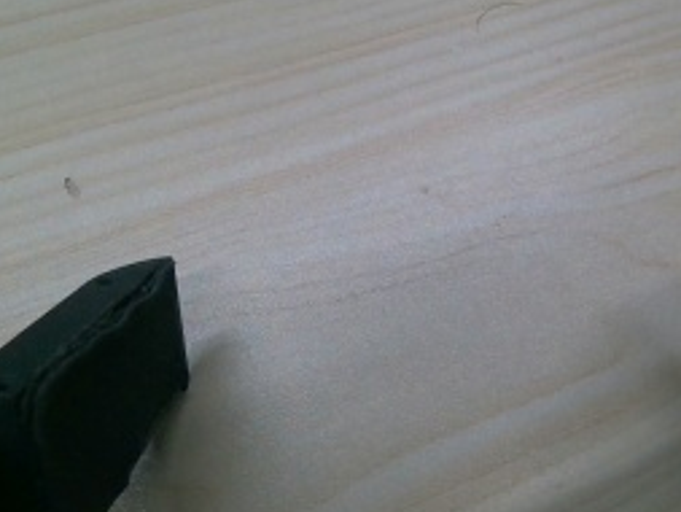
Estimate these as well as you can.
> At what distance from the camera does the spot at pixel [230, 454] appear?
9.5 cm
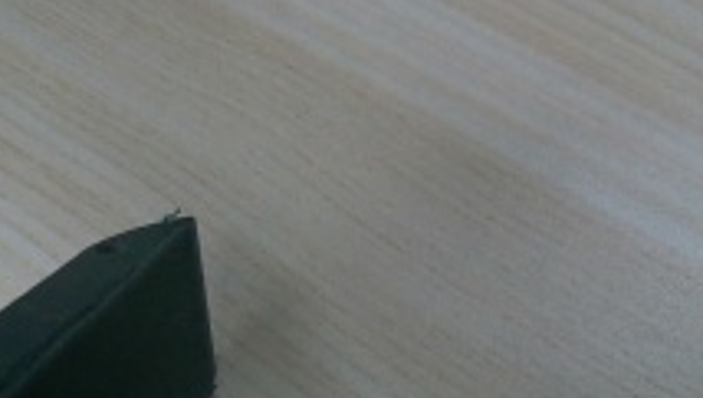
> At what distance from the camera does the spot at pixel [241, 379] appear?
10.1 cm
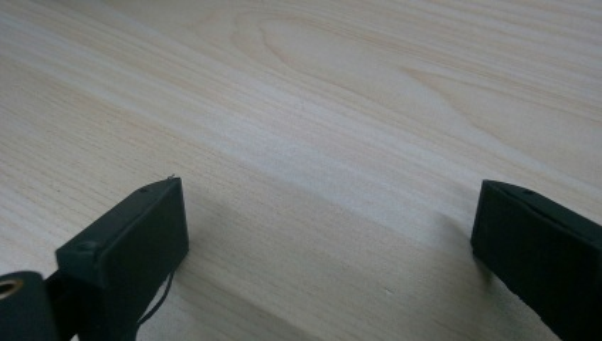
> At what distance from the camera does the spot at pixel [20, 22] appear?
15.0 cm
